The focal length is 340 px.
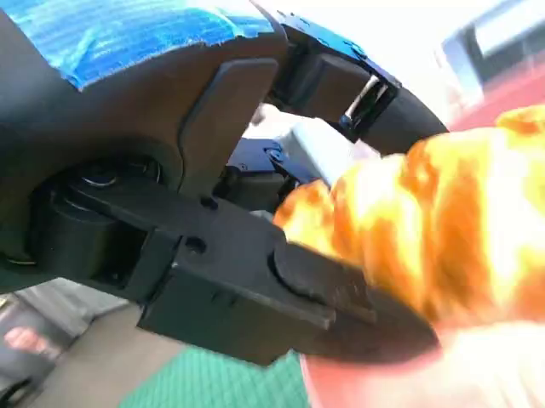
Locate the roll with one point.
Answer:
(426,229)

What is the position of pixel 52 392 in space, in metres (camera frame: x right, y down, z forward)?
(-1.412, 1.202, 2.133)

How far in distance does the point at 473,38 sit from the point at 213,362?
95.3 centimetres

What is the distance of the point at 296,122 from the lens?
1274mm

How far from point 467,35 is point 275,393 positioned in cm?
95.5

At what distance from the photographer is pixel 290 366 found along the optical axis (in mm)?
250

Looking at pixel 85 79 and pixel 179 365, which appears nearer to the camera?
pixel 85 79

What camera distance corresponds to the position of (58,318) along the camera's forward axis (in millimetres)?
2486

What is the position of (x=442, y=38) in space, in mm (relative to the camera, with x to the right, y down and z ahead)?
(457, -449, 884)

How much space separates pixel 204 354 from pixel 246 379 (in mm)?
84

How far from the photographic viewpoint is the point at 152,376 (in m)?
0.365

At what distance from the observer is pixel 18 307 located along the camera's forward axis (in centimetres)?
241.8

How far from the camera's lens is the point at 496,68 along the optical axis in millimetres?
902

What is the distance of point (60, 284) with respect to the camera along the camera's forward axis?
2.511 meters

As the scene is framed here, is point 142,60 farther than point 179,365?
No

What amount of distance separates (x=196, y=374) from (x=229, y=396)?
0.067 m

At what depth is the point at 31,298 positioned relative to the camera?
7.949 feet
